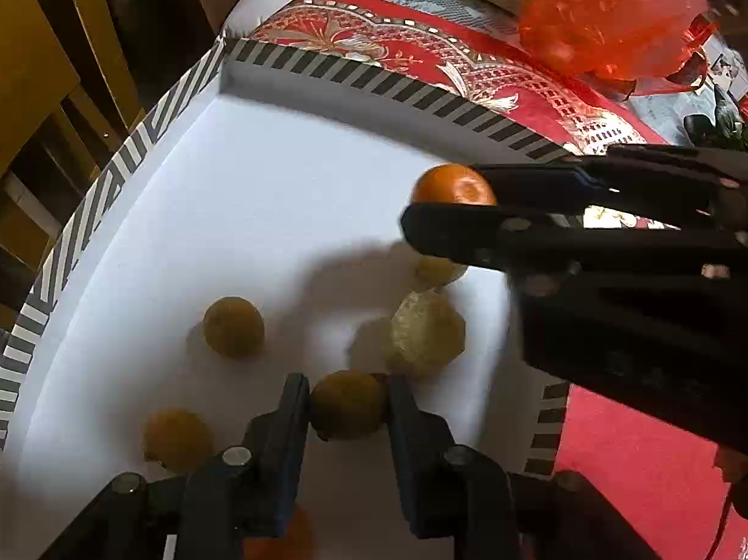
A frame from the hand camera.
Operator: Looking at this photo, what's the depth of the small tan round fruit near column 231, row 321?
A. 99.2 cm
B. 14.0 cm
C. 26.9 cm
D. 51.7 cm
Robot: B
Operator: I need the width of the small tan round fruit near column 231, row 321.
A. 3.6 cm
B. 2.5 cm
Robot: B
